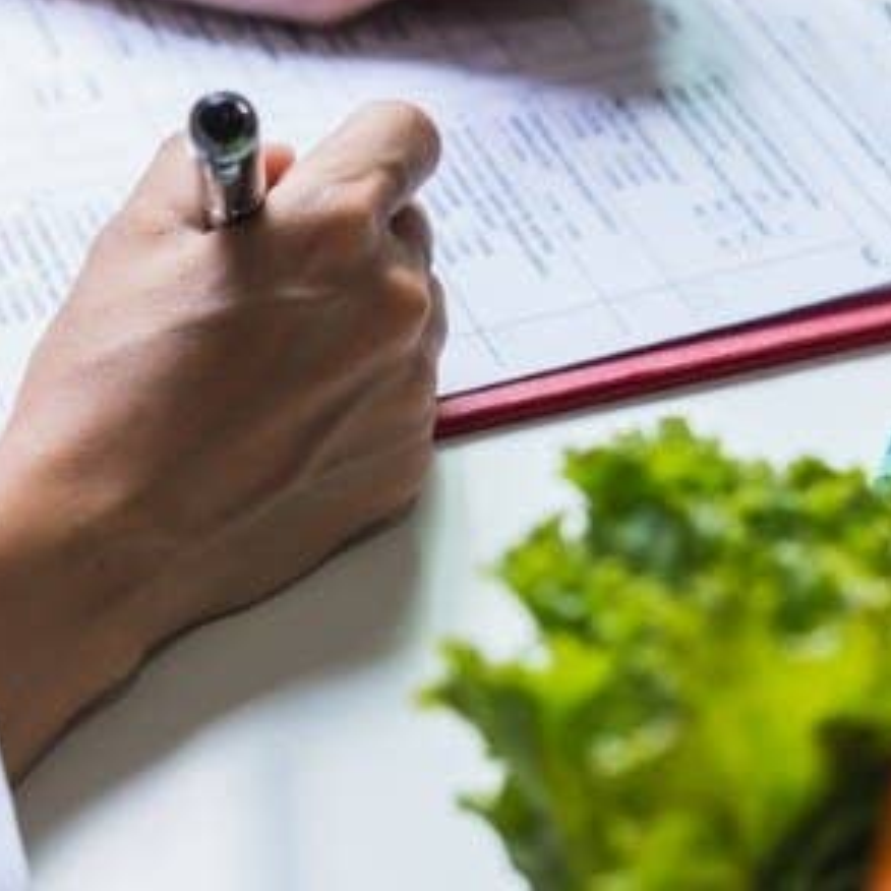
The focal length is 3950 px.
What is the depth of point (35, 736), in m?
0.70
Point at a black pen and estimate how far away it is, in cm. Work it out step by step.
Location: (230, 160)
Edges: (221, 93), (236, 224)
Size in the image = √((236 - 221)² + (224 - 93)²) = 132 px
Actual size ≈ 2.4 cm
Distance from the camera = focal length × actual size / size in the image = 3950 × 2.4 / 132 = 71.8 cm
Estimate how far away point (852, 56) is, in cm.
88.5
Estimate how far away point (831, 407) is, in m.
0.78
